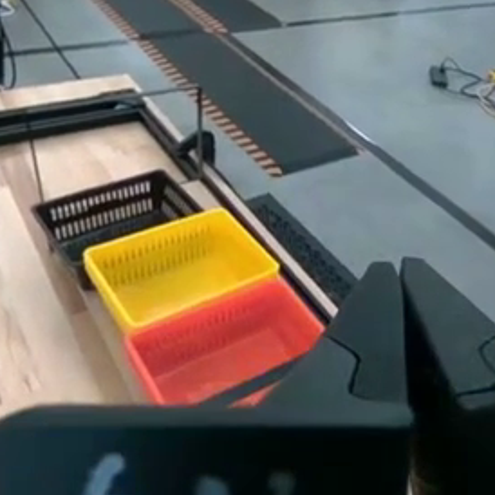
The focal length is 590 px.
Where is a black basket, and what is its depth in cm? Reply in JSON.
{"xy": [120, 208], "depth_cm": 73.8}
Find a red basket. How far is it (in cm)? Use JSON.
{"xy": [197, 354], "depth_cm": 55.8}
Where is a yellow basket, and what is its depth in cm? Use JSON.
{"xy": [161, 271], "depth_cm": 62.2}
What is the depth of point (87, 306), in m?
0.648
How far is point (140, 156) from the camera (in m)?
0.906
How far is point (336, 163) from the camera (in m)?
2.679
